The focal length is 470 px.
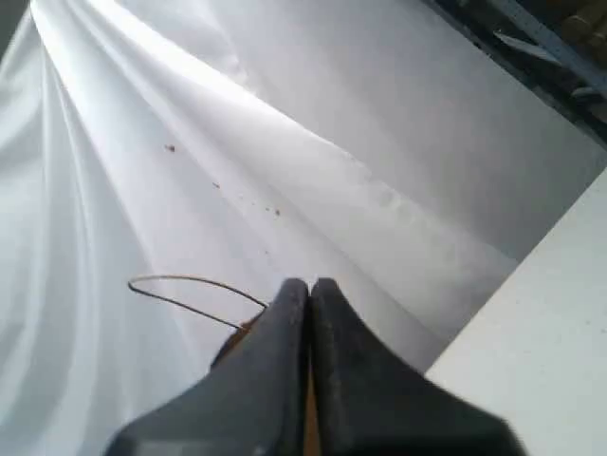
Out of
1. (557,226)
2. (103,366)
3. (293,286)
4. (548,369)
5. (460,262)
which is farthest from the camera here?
(103,366)

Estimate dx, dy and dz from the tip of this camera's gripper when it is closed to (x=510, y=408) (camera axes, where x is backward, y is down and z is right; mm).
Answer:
(-368, 172, 214)

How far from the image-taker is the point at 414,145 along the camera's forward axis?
0.83 meters

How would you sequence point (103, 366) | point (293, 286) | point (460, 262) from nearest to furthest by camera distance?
point (293, 286), point (460, 262), point (103, 366)

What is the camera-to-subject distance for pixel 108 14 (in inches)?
32.72

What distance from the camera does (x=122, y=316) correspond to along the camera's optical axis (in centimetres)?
93.3

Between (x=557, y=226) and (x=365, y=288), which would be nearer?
(x=557, y=226)

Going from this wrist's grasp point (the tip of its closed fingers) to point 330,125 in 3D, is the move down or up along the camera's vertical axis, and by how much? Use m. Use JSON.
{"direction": "up", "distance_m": 0.181}

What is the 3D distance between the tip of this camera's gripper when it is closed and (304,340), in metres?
0.03

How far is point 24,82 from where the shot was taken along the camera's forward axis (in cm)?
87.2

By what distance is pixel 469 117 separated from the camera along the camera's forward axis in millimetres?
826

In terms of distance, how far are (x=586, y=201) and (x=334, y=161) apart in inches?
14.68

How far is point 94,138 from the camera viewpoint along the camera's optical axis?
858 mm

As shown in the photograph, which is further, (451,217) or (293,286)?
(451,217)

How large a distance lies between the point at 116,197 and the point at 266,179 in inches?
11.41

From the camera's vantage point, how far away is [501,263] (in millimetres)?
814

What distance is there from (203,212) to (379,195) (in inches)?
12.88

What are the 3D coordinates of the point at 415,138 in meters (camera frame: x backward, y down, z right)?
(-0.828, -0.125, 0.201)

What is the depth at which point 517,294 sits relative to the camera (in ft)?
2.04

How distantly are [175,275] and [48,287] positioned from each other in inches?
9.84

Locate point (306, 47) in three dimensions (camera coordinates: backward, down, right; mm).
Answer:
(-834, -286, 8)

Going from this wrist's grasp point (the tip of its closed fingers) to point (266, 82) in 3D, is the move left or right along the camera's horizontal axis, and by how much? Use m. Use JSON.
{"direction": "left", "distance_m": 0.065}

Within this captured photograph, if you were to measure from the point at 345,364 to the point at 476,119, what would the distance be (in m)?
0.83

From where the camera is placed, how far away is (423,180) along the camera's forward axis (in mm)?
836

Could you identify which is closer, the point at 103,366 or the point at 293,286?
the point at 293,286

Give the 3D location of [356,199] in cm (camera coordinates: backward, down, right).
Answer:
(-79.5, -1.5, 9.1)

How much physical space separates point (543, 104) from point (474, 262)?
0.30 metres
